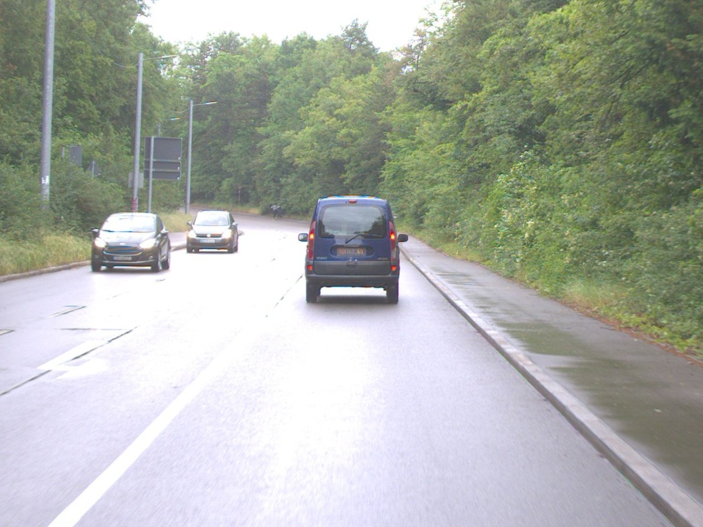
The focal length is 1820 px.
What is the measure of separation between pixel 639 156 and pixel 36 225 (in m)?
18.2

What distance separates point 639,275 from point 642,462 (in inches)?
740

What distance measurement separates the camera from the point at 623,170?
1318 inches

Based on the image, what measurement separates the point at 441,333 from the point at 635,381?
744 cm

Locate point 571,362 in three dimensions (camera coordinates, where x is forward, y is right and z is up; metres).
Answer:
(18.05, 2.18, -0.98)

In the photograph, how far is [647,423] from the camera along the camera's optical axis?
42.4 feet

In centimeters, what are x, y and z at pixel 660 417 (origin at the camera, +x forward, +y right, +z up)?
(1313, 223, -111)

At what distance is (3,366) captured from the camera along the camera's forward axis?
17.8m

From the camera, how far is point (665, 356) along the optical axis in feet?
62.9

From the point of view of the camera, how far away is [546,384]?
16.5m

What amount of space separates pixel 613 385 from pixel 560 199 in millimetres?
23908

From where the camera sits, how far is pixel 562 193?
39222 mm

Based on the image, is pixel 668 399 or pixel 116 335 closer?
pixel 668 399

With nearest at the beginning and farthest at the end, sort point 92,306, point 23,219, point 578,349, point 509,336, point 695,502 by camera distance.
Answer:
point 695,502
point 578,349
point 509,336
point 92,306
point 23,219

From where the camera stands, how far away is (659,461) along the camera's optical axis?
1087 cm

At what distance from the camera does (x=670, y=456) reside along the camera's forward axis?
11.1m

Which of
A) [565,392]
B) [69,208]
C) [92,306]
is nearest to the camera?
[565,392]

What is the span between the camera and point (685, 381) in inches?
645

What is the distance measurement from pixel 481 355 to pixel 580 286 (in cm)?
1143

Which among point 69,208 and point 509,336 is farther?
point 69,208

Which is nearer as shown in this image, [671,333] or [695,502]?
[695,502]

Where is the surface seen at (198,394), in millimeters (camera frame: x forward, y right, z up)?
(15521, -1295, -1102)

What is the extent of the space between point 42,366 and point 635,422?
712 cm
